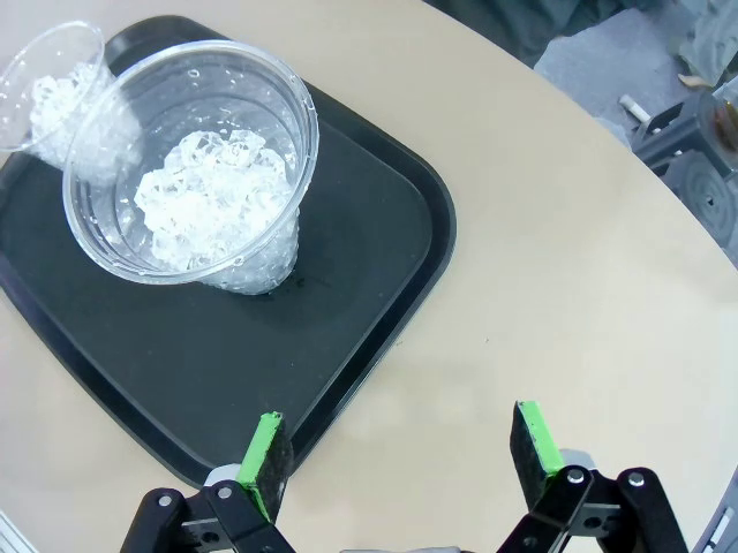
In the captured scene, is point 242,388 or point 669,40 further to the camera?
point 669,40

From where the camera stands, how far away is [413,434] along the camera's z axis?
0.837 feet

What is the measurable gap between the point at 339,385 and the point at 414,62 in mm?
253

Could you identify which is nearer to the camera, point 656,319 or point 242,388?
point 242,388

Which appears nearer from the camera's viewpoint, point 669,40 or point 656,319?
point 656,319

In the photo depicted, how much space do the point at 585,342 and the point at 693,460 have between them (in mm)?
174

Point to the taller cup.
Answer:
(202, 172)

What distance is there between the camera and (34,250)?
0.820ft

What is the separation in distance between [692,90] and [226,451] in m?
2.361

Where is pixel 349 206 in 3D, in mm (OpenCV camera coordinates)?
(-13, -55, 273)

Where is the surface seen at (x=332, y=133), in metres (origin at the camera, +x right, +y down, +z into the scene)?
(-0.026, -0.111, 0.281)

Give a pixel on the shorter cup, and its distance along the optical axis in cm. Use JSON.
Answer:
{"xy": [57, 91], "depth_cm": 18.9}

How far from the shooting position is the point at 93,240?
113 millimetres

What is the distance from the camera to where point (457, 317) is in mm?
268

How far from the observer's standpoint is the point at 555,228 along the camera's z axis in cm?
28.3

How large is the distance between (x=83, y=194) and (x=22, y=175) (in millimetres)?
256

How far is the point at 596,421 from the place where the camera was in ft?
0.862

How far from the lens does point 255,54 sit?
12.2 cm

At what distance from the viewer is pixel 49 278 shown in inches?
9.78
